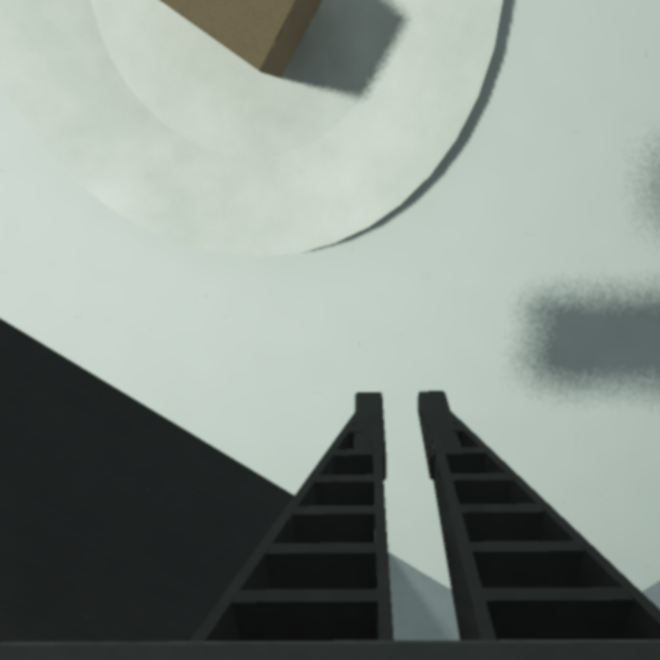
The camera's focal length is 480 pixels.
Operator: Is the plate located at (228, 120) less than 50 cm away from where the picture was taken?
Options: Yes | No
Robot: Yes
Operator: Which lies at a shorter distance from the camera: the point at (461, 408) or the point at (144, 493)?
Options: the point at (461, 408) | the point at (144, 493)
Robot: the point at (461, 408)
Operator: Determine the additional camera distance of the point at (223, 257) over the point at (450, 536).
Options: 22.1 cm | 43.8 cm | 11.1 cm | 5.6 cm
Robot: 22.1 cm
Operator: How far off is the point at (223, 257) from the plate located at (228, 120)?
Options: 8.4 cm | 17.3 cm | 4.0 cm | 2.0 cm
Robot: 8.4 cm
